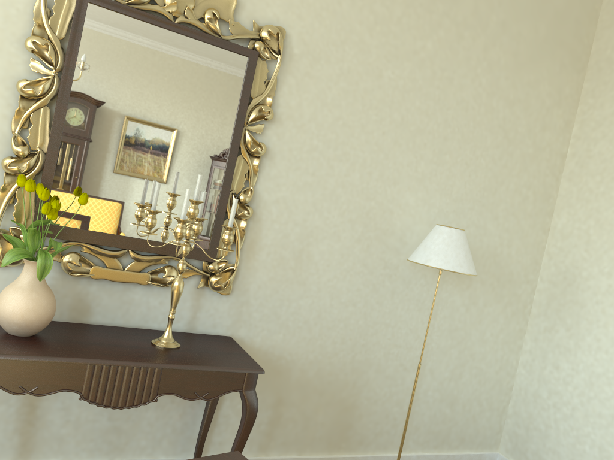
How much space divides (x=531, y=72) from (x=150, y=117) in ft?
7.98

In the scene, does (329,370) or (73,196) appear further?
(329,370)

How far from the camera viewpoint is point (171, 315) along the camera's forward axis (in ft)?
7.57

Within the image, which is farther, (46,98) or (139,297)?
(139,297)

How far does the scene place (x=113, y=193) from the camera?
7.77 feet

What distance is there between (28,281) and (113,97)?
86 centimetres

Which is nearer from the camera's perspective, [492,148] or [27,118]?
[27,118]

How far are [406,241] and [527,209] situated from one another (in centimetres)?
100

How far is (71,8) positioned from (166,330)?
55.8 inches

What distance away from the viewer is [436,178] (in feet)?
10.5

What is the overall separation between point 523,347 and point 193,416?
2.31 m

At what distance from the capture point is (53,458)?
245 cm

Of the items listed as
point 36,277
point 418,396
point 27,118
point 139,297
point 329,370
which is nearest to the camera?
point 36,277

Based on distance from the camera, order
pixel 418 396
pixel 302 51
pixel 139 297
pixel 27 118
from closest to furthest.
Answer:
1. pixel 27 118
2. pixel 139 297
3. pixel 302 51
4. pixel 418 396

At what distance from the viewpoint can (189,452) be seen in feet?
8.97

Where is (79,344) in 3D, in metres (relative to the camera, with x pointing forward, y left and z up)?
(2.09, 0.90, -0.45)

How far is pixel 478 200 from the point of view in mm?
3363

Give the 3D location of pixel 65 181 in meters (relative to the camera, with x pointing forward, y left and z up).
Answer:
(2.28, 1.04, 0.21)

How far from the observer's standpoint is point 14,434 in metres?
2.36

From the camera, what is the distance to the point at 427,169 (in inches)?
124

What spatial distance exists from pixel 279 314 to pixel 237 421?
606mm

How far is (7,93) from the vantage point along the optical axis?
86.2 inches

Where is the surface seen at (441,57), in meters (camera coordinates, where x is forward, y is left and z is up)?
(3.10, -0.79, 1.01)
